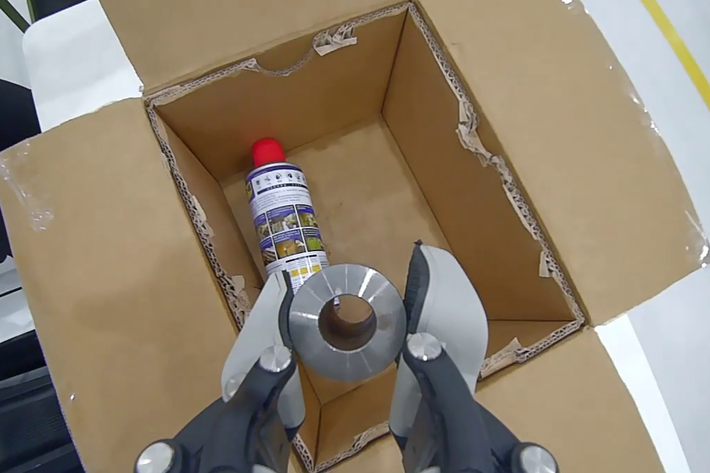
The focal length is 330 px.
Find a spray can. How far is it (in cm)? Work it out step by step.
Position in the image: (286, 211)
Edges: (252, 220), (311, 204)
Apparent span = sqrt((311 - 252)^2 + (220 - 204)^2) = 61 px
Actual span: about 6.1 cm
Distance from the camera = focal length * actual span / apparent span = 330 * 6.1 / 61 = 33.0 cm
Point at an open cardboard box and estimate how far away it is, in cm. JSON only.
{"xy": [484, 91], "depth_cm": 25.3}
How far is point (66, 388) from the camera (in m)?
0.21
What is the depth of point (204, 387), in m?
0.22
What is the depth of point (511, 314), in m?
0.34
